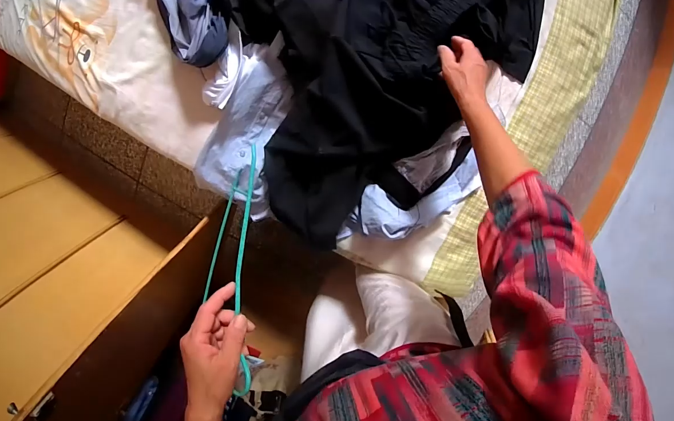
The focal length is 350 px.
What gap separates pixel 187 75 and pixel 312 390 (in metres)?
0.62

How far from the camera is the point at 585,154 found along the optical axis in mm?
1120

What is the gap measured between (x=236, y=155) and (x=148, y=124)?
0.733 feet

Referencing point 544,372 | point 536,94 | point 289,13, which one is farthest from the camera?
point 536,94

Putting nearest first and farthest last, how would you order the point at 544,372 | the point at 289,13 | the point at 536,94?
the point at 544,372, the point at 289,13, the point at 536,94

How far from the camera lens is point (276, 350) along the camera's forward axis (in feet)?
4.48

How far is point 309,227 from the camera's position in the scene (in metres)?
0.67

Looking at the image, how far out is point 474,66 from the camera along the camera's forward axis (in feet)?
1.44

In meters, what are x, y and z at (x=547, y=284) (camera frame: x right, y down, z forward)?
(0.175, 0.067, 0.252)

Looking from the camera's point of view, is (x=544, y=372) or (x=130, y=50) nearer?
(x=544, y=372)

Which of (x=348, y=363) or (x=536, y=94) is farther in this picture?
(x=536, y=94)

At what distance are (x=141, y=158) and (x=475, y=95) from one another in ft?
4.04

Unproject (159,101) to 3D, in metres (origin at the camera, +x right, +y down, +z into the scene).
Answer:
(-0.376, -0.221, 0.647)

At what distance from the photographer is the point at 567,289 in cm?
23.4

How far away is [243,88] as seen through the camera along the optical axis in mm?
589

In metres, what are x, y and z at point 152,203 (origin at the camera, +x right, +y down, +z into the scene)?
(-0.734, -0.011, 1.266)

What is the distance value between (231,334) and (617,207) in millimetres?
1326

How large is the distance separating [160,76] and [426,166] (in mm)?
561

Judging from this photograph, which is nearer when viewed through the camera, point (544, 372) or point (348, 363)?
point (544, 372)

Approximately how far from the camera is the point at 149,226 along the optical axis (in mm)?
1234

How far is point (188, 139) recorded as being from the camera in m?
0.68

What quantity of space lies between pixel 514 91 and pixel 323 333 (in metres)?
0.67

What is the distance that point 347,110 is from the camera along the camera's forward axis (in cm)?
52.6
